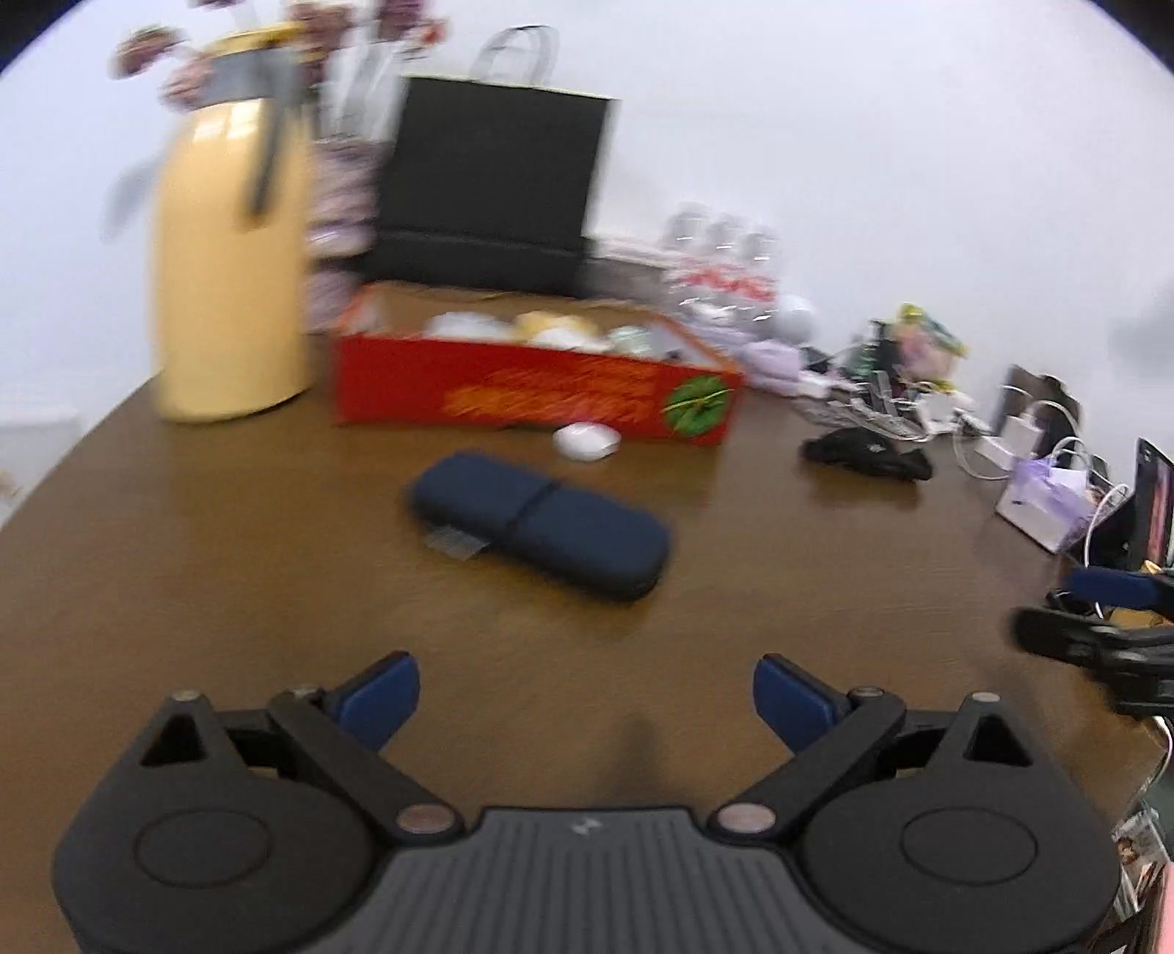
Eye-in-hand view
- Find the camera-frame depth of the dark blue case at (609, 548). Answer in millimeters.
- 257 mm.
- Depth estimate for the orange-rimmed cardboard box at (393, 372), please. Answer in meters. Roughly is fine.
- 0.36 m.
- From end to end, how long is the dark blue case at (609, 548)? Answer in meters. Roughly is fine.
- 0.14 m.
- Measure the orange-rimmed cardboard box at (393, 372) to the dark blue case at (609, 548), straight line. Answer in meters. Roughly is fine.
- 0.21 m.
